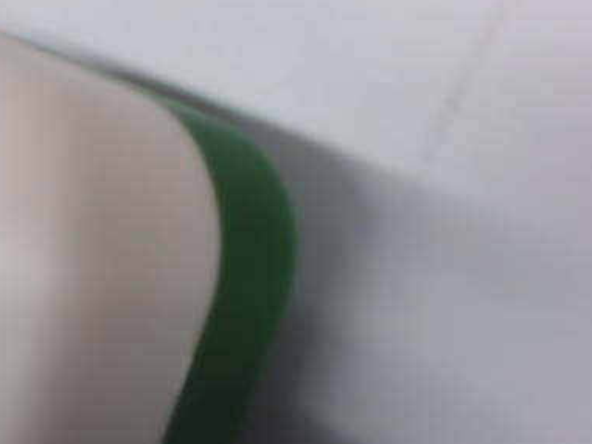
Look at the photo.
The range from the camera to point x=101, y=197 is 7.5 centimeters.
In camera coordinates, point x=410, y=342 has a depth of 12.8 centimeters.
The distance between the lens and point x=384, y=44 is 12.9 centimeters.
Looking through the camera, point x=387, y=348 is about 12.9 centimeters away.
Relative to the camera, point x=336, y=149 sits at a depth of 13.3 centimeters.
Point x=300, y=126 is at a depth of 13.5 centimeters.
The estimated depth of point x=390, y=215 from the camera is 12.9 centimeters.
